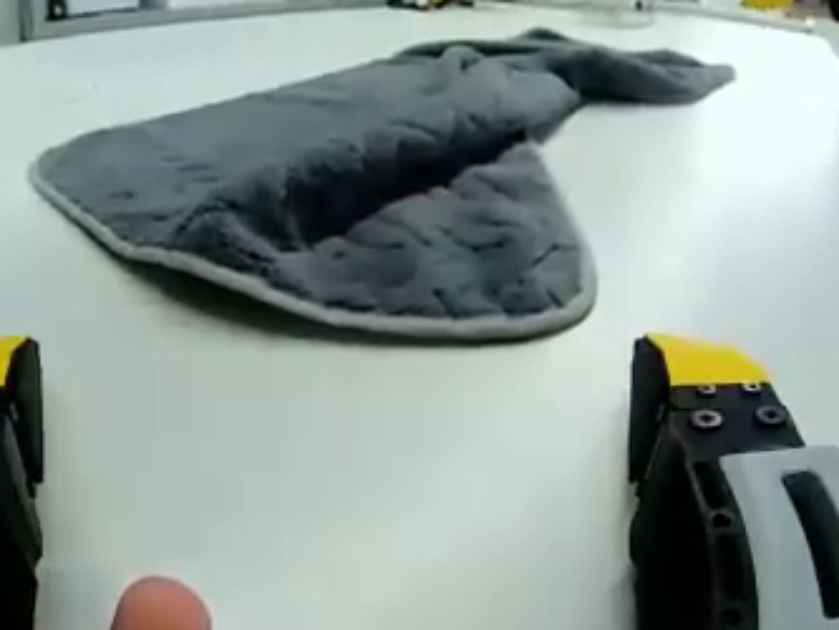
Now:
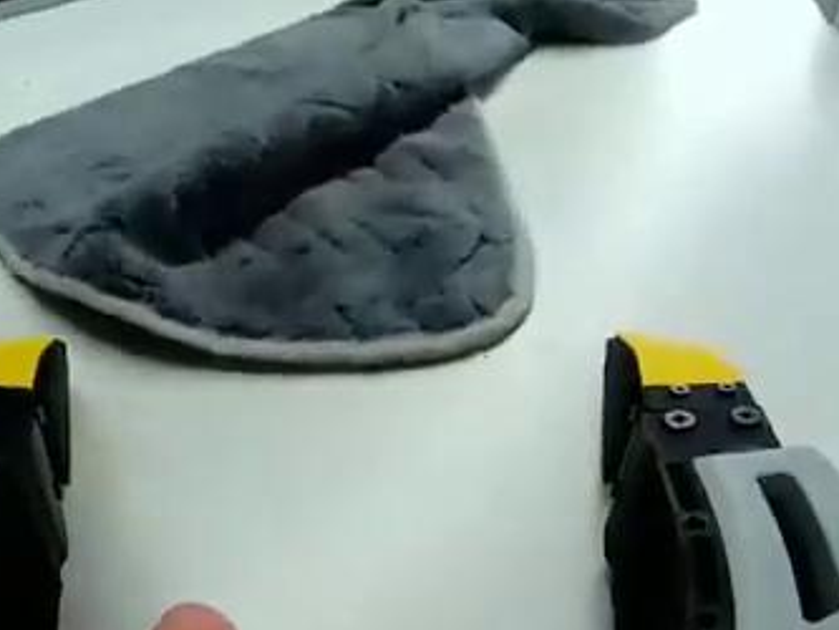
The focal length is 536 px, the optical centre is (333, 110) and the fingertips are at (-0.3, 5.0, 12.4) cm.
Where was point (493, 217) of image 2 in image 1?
[560, 229]
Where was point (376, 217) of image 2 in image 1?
[457, 226]
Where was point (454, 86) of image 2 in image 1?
[517, 129]
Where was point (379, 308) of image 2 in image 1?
[468, 294]
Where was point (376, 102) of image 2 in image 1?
[454, 131]
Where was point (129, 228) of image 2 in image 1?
[243, 211]
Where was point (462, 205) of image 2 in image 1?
[533, 219]
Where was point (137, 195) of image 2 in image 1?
[247, 185]
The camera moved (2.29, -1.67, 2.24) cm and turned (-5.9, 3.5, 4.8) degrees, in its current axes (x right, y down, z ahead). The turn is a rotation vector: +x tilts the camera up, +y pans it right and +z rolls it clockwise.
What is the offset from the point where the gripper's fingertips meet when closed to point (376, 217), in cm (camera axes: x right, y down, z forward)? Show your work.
In image 1: (457, 226)
Lens distortion: small
With the camera's turn undone = (457, 226) rotated by (5.9, -3.5, -4.8) degrees = (428, 159)
Shift in y = 159 - 217 = -58 px
Pixels from centre = 159 - 110 = 49 px
Depth = (focal length · move down - pixels from centre · move ahead) / shift = (536 · (-1.67) - 49 · 2.24) / (-58) = (-895.12 - 109.76) / (-58) = -1004.88 / (-58) = 17.3 cm
Right of the camera = (x - centre x) · depth / focal length = (376 - 333) · 17.3 / 536 = 1.4 cm
Down from the camera = (y - centre y) · depth / focal length = (217 - 110) · 17.3 / 536 = 3.5 cm
From the fingertips = (right, down, depth) - fingertips = (1.4, 3.5, 17.3) - (-0.3, 5.0, 12.4) = (1.7, -1.5, 4.9) cm
Would closing now pinch that exact spot? no
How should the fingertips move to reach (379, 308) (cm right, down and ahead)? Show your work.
In image 1: (468, 294)
Lens distortion: small
With the camera's turn undone = (468, 294) rotated by (5.9, -3.5, -4.8) degrees = (442, 222)
Shift in y = 222 - 308 = -86 px
Pixels from centre = 222 - 110 = 112 px
Depth = (focal length · move down - pixels from centre · move ahead) / shift = (536 · (-1.67) - 112 · 2.24) / (-86) = (-895.12 - 250.88) / (-86) = -1146 / (-86) = 13.3 cm
Right of the camera ≈ 1.2 cm
Down from the camera ≈ 5.2 cm
From the fingertips = (right, down, depth) - fingertips = (1.2, 5.2, 13.3) - (-0.3, 5.0, 12.4) = (1.5, 0.2, 0.9) cm
Would closing now pinch that exact spot? maybe
